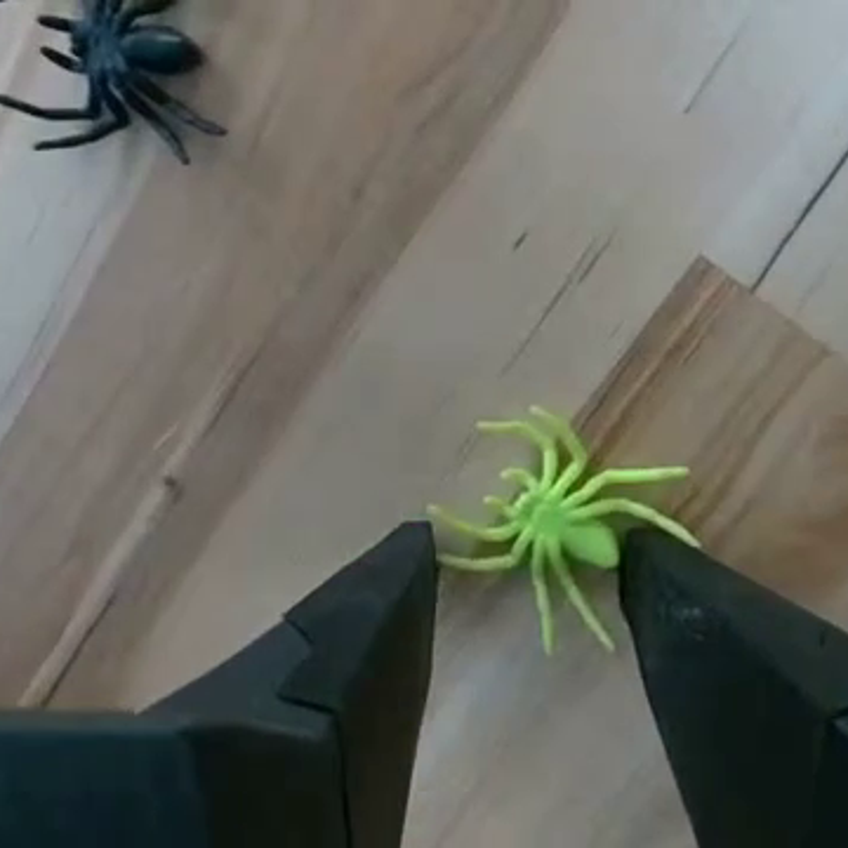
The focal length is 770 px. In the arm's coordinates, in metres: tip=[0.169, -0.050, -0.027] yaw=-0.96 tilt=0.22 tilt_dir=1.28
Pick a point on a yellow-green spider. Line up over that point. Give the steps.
Yellow-green spider: at (550, 524)
Going straight down, the gripper lands at: (549, 564)
Gap right in the image: about 0.000 m
Gap up in the image: about 0.009 m
Image right, in the arm's axes = (cos(yaw), sin(yaw)) = (cos(-0.96), sin(-0.96)) = (0.574, -0.819)
Image up, in the arm's axes = (-sin(yaw), cos(yaw)) = (0.819, 0.574)
Move = gap right * image right + gap up * image up = 0.000 * (0.574, -0.819) + 0.009 * (0.819, 0.574) = (0.007, 0.005) m
New position = tip + move = (0.169, -0.050) + (0.007, 0.005) = (0.176, -0.045) m
Length of the move = sqrt(0.007^2 + 0.005^2) = 0.009 m
Lined up before the move (within 0.02 m)? 0.009 < 0.02, so yes
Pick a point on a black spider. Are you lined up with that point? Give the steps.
Black spider: at (111, 67)
Going straight down, the gripper lands at: (549, 564)
Gap right in the image: about -0.053 m
Gap up in the image: about 0.065 m
Image right, in the arm's axes = (cos(yaw), sin(yaw)) = (cos(-0.96), sin(-0.96)) = (0.574, -0.819)
Image up, in the arm's axes = (-sin(yaw), cos(yaw)) = (0.819, 0.574)
Move = gap right * image right + gap up * image up = -0.053 * (0.574, -0.819) + 0.065 * (0.819, 0.574) = (0.023, 0.081) m
New position = tip + move = (0.169, -0.050) + (0.023, 0.081) = (0.192, 0.031) m
Length of the move = sqrt(0.023^2 + 0.081^2) = 0.084 m
Lined up (within 0.02 m)? 0.084 >= 0.02, so no
